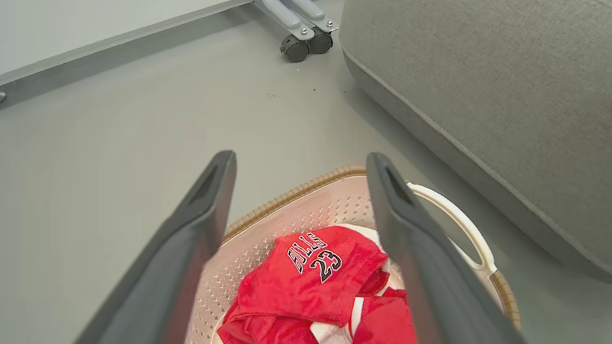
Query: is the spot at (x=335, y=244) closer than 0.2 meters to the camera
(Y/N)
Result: N
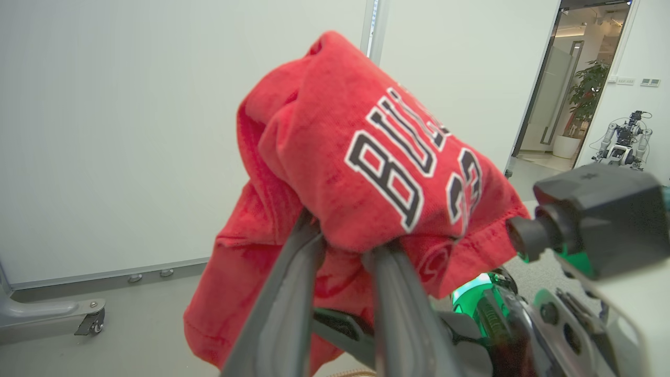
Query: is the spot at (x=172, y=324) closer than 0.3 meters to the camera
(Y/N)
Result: N
